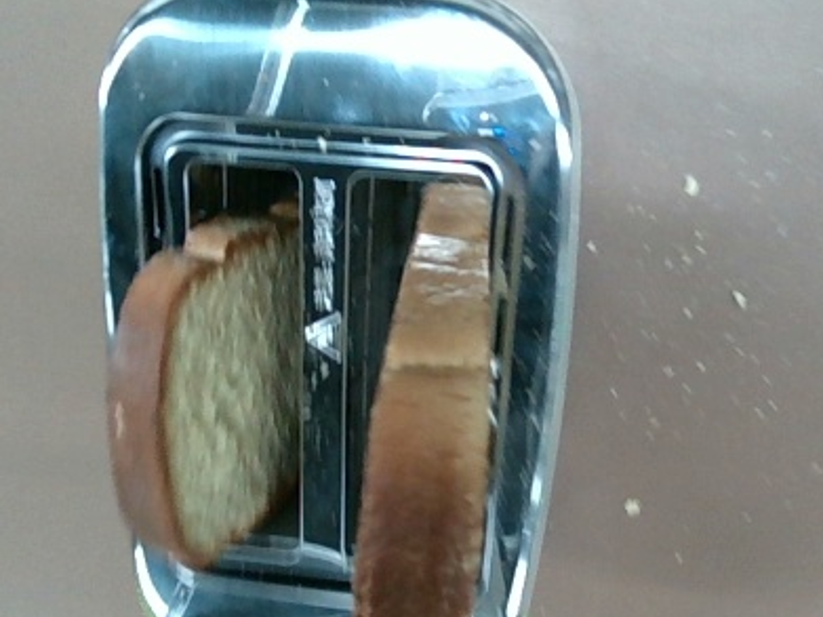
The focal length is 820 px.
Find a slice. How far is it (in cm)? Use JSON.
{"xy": [205, 356], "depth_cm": 24.3}
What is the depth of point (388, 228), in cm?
25.6
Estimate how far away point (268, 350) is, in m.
0.28
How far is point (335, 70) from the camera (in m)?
0.24
